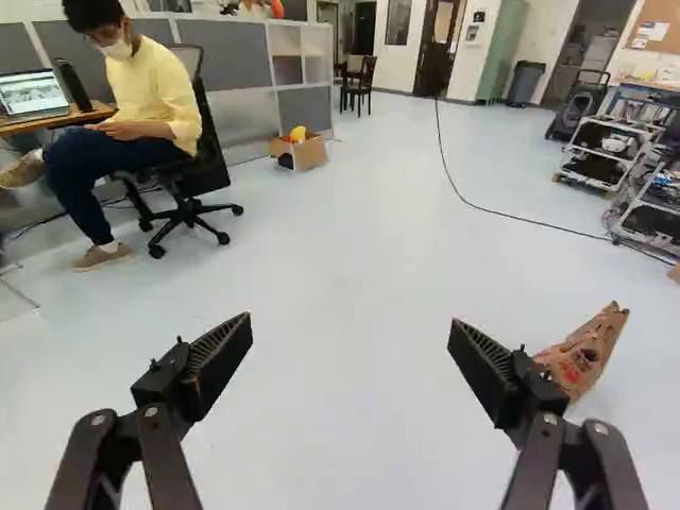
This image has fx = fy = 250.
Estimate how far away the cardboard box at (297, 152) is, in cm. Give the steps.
Physical size ~ 53.9 cm
Edge pixels: (272, 156), (324, 149)
Size in pixels = sqrt((324 - 272)**2 + (156 - 149)**2) = 52 px
Depth = focal length * physical size / size in pixels = 250 * 53.9 / 52 = 259.1 cm
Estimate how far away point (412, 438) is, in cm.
86.1
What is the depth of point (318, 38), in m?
2.608
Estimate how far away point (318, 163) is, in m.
2.674
